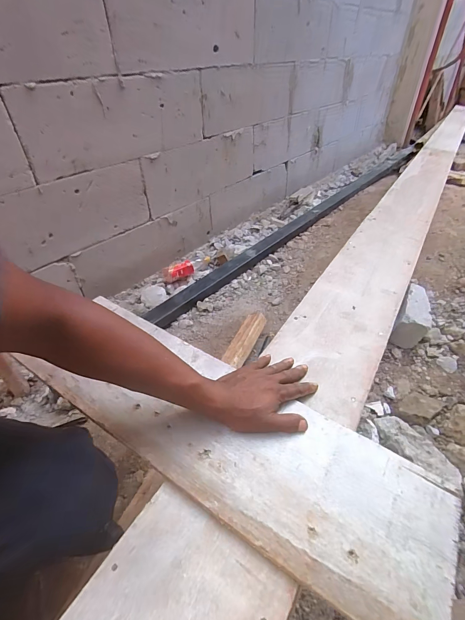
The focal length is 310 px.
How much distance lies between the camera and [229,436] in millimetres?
410

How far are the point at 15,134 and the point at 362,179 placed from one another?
1622 millimetres

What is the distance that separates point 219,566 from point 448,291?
3.498ft

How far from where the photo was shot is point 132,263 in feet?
3.48

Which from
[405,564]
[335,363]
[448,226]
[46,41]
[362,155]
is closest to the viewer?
[405,564]

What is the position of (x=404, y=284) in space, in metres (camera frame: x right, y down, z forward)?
(0.379, -0.056, 0.687)

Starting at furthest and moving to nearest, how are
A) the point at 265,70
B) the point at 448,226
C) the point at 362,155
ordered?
the point at 362,155 → the point at 448,226 → the point at 265,70

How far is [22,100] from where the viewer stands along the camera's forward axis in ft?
2.15

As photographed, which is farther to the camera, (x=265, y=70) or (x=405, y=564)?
(x=265, y=70)

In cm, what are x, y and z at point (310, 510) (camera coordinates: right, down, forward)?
(8.7, 22.5, 34.9)

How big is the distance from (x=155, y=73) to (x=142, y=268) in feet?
1.87

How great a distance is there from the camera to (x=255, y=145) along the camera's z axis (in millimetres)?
1315

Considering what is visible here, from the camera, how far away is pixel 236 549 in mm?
331

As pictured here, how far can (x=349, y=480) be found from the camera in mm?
372

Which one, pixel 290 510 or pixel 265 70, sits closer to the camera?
pixel 290 510

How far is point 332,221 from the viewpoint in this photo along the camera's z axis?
4.737 ft

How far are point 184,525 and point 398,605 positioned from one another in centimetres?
21.7

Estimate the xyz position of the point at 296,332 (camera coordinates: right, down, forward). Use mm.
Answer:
(118, 41, 573)

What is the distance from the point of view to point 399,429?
659 mm

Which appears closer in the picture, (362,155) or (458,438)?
(458,438)

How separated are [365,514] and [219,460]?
0.17 meters

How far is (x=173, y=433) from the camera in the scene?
41.2 cm

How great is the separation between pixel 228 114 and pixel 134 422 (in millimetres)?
1129
